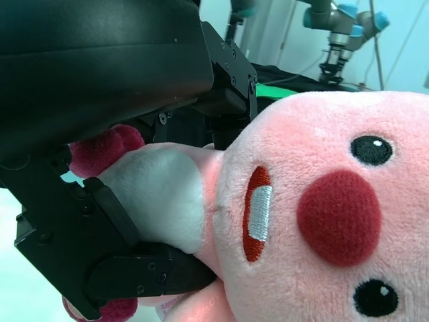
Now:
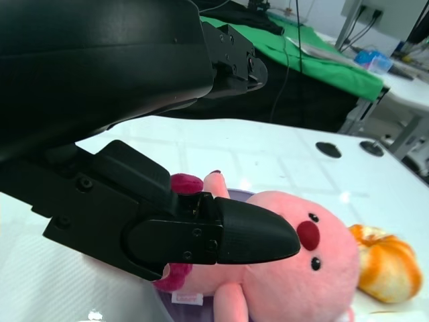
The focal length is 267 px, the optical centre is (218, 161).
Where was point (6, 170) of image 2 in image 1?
on the gripper
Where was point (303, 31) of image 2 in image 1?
hidden
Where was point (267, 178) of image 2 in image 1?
hidden
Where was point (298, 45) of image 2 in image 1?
hidden
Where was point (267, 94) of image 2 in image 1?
hidden
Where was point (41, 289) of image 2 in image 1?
out of view
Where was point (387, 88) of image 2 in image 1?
out of view
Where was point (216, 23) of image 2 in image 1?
[289, 92]
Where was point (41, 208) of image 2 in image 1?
on the gripper
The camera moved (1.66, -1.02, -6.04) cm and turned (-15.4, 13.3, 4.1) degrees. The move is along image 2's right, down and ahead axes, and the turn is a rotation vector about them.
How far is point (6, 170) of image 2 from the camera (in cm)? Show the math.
Same point in image 1: it moves with the camera, so can't triangulate
Estimated depth ~ 7.4 cm
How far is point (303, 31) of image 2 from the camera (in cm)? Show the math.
Same point in image 1: hidden, so can't triangulate
Estimated depth ~ 126.8 cm
